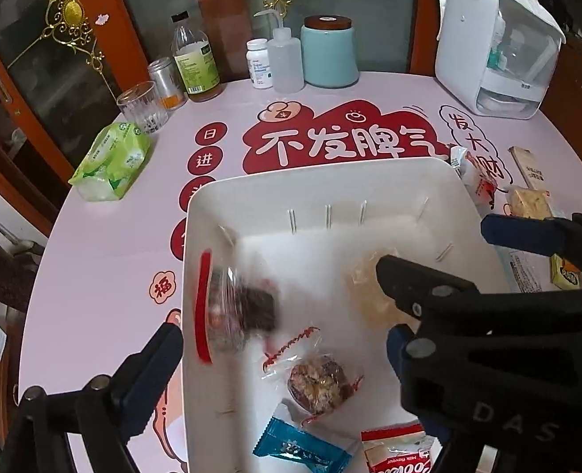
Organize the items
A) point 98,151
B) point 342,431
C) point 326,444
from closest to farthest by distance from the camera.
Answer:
point 326,444 < point 342,431 < point 98,151

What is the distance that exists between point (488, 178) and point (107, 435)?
1.295 ft

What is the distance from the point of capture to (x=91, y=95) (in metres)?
0.513

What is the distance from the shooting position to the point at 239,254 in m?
0.286

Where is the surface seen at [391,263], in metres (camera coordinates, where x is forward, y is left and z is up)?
(0.107, -0.042, -0.011)

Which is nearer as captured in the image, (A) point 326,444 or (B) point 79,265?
(A) point 326,444

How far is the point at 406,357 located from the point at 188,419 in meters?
0.146

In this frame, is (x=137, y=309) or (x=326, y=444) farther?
(x=137, y=309)

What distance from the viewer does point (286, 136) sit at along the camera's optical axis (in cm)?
39.0

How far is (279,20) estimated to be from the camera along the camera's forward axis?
354mm

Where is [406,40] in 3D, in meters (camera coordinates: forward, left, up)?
(0.464, -0.267, 0.456)

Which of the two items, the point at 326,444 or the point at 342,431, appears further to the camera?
the point at 342,431

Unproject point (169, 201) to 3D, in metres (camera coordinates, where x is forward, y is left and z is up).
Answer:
(0.342, 0.164, 0.048)

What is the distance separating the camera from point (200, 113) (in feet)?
1.504

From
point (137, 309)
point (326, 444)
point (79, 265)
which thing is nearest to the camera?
point (326, 444)

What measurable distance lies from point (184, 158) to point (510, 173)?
524mm

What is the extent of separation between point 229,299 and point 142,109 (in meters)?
0.414

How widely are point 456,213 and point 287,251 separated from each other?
175mm

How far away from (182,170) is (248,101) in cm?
19.3

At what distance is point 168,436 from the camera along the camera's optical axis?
0.625 feet

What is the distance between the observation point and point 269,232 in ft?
0.958

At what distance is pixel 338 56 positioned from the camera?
1.329 ft

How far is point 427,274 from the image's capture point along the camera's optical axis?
8.8 centimetres
